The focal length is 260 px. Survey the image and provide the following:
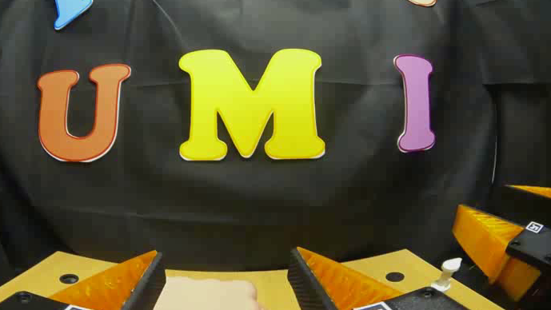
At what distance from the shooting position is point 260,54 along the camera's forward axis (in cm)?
56.8

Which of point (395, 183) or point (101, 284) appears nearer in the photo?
point (101, 284)

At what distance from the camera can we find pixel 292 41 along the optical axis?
0.582 meters

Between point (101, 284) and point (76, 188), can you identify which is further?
point (76, 188)

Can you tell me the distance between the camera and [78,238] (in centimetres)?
50.0

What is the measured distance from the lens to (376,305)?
6.8cm

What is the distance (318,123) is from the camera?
0.603 metres

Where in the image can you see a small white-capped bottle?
(449, 273)

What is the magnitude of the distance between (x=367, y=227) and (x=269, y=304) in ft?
1.159

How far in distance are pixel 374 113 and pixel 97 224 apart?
0.796 meters

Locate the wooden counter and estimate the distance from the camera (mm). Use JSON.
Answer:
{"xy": [281, 286], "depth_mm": 529}

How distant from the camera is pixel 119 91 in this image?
0.510 metres

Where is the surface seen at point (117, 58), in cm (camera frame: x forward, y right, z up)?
(50.2, -38.9, 27.7)

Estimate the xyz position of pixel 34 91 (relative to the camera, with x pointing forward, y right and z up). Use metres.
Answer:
(0.450, -0.670, 0.202)

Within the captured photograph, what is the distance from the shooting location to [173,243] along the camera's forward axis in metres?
0.552

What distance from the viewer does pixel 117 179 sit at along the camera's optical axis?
0.519m

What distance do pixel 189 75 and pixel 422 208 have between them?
0.790 m

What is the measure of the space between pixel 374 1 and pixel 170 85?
0.691 metres
